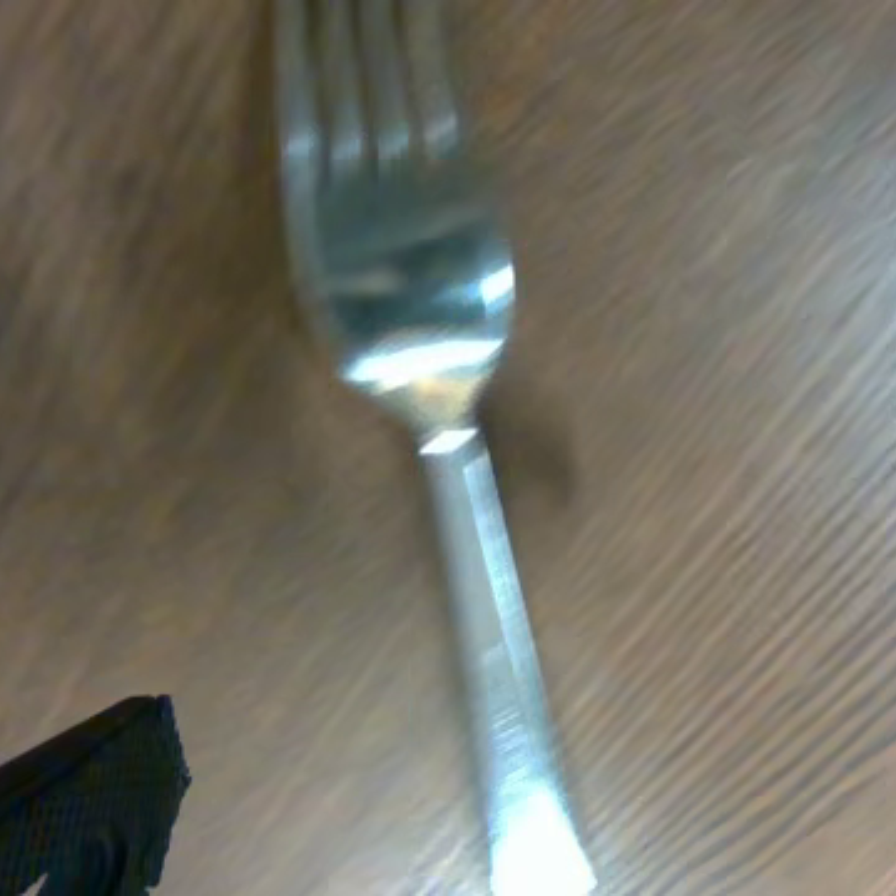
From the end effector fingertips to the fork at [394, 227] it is 7.8 cm.
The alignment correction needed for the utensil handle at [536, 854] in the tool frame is 0.5 cm to the left and 8.1 cm down.
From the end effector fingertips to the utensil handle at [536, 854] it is 9.5 cm.
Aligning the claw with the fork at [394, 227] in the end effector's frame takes 2.5 cm to the left and 5.0 cm up.
